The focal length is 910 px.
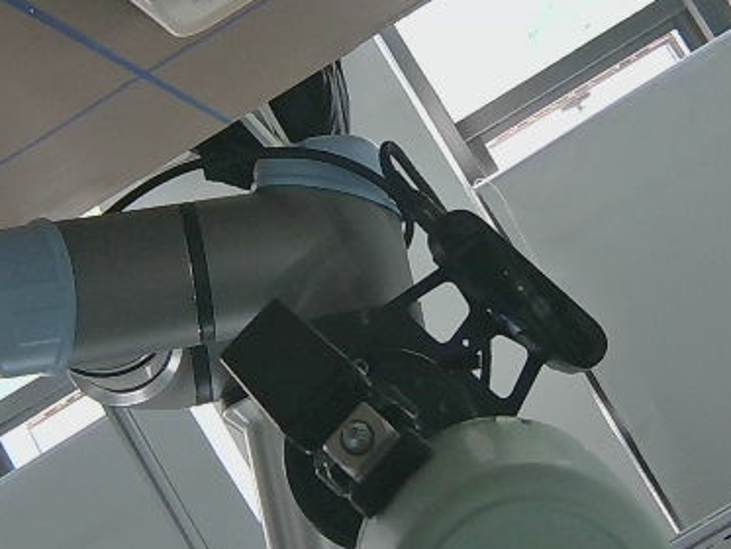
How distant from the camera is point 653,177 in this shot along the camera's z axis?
8.513 ft

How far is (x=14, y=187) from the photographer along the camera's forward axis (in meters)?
1.174

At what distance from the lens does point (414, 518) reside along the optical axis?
0.802 feet

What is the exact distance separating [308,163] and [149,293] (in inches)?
4.00

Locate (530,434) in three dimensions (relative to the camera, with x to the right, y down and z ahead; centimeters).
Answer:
(4.8, 4.6, 26.4)

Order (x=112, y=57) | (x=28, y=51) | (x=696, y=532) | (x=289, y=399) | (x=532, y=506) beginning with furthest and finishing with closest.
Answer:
(x=696, y=532) > (x=112, y=57) > (x=28, y=51) > (x=289, y=399) > (x=532, y=506)

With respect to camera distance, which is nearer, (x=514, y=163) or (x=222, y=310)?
(x=222, y=310)

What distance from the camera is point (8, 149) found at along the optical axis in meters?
1.045

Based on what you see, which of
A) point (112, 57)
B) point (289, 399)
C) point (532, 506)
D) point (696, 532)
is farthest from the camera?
point (696, 532)

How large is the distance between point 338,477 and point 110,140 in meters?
1.003

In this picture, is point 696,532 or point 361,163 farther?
point 696,532

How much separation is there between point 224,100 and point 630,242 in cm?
163.5

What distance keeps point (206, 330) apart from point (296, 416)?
0.658ft

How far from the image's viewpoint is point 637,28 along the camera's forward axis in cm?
276.4

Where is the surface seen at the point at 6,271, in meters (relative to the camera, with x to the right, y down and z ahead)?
(-0.166, -0.002, 0.430)

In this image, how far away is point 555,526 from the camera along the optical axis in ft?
0.788

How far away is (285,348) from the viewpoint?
26.2cm

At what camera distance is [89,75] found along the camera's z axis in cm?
96.3

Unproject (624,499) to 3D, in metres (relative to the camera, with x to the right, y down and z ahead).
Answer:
(0.070, 0.061, 0.247)

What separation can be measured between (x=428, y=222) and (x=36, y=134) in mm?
788

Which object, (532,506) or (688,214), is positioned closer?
(532,506)

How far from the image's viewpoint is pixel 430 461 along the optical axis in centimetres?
26.5

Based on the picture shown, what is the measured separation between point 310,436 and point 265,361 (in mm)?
27
